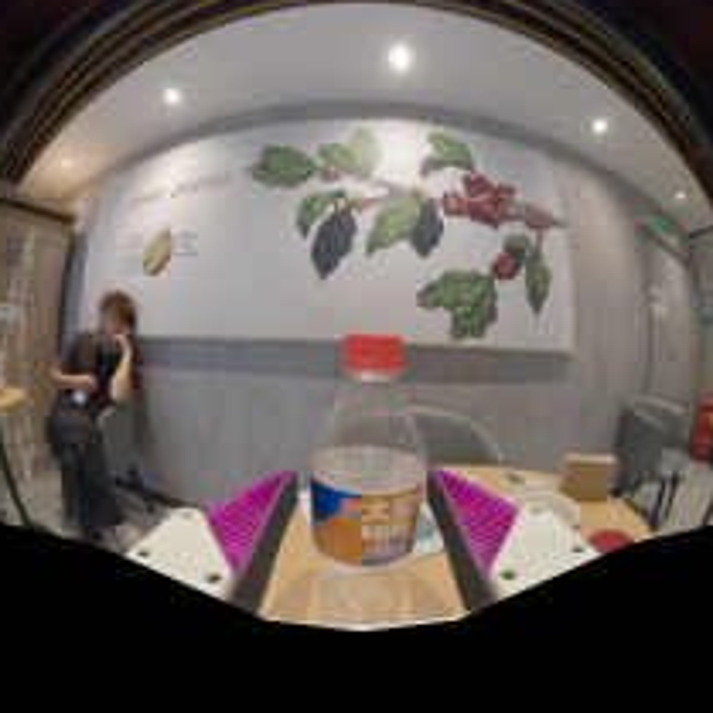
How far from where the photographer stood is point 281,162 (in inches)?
48.99

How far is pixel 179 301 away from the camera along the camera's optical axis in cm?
128.6

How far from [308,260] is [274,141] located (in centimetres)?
76.4

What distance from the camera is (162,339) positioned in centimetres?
133.1

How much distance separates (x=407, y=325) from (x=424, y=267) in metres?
0.271

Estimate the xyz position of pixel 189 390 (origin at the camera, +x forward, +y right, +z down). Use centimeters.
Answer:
(134.0, -84.9, 17.0)

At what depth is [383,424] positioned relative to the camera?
0.138 metres

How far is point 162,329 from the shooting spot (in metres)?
1.294

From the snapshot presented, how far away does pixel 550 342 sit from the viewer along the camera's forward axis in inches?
49.16

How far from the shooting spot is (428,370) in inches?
51.55

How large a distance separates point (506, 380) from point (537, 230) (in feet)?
2.618

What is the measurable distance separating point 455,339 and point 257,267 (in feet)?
3.097

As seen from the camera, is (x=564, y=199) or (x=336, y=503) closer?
(x=336, y=503)

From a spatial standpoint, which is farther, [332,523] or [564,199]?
[564,199]

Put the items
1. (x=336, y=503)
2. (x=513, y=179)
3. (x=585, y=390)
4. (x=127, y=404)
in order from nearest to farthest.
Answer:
(x=336, y=503)
(x=127, y=404)
(x=513, y=179)
(x=585, y=390)

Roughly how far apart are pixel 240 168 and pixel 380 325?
1.115 metres

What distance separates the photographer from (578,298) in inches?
50.23

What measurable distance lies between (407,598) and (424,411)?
3.339 ft

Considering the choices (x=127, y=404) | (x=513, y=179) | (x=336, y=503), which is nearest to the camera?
(x=336, y=503)

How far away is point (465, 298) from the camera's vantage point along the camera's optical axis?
4.105 feet

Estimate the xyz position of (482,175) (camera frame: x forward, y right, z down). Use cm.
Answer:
(122.1, 64.1, -93.1)

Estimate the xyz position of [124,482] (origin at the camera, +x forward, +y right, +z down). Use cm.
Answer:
(138.7, -157.0, 84.0)

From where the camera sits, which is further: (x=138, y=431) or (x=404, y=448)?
(x=138, y=431)
